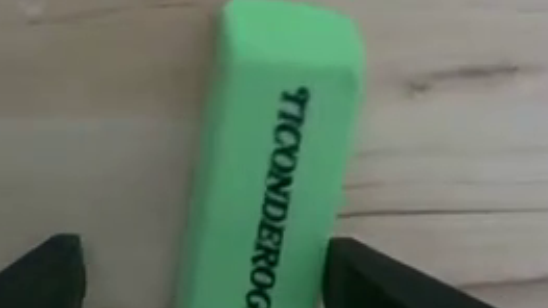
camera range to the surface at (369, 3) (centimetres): 10.8
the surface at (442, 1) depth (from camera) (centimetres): 11.3
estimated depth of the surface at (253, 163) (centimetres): 9.7
